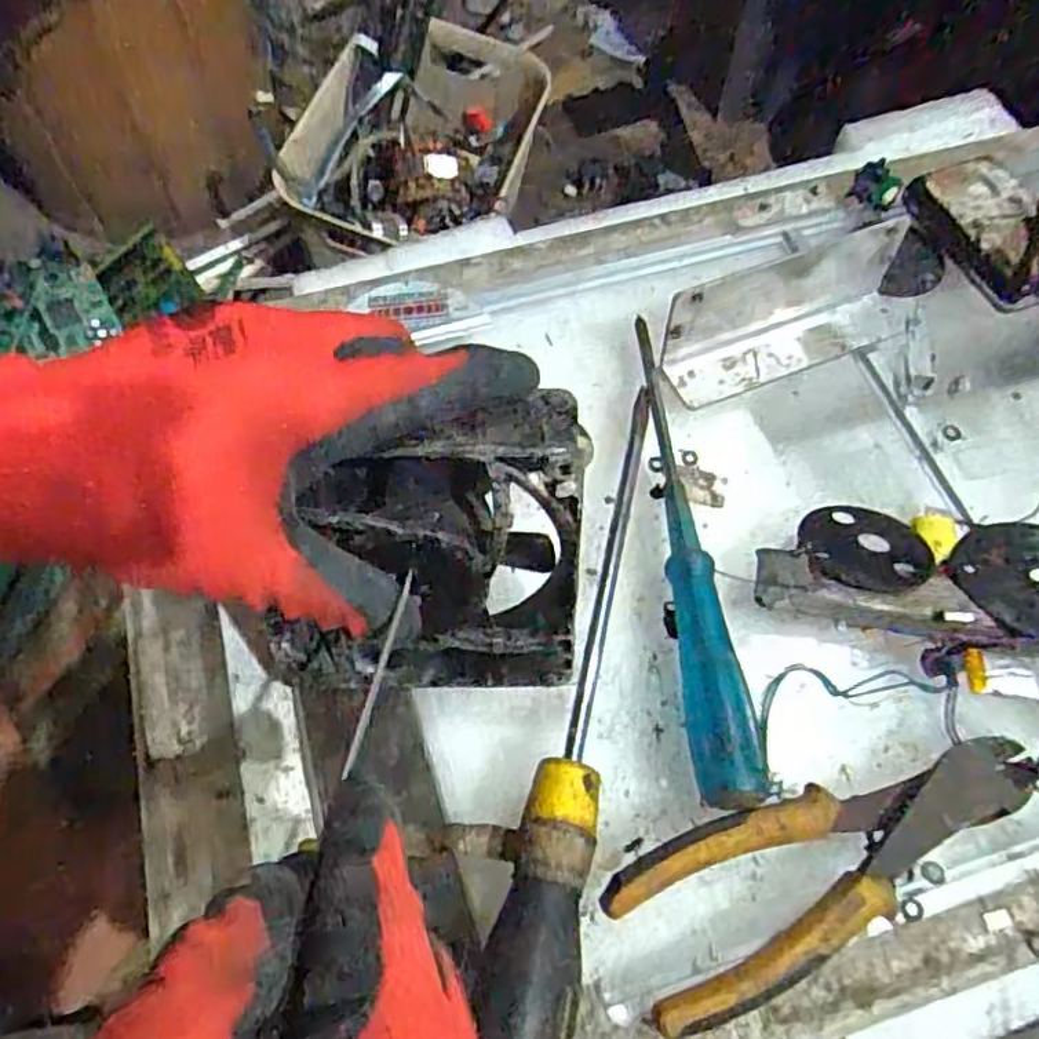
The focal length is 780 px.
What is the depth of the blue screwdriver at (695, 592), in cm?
35.5
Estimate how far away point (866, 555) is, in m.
0.344
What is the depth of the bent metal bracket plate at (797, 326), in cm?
40.0
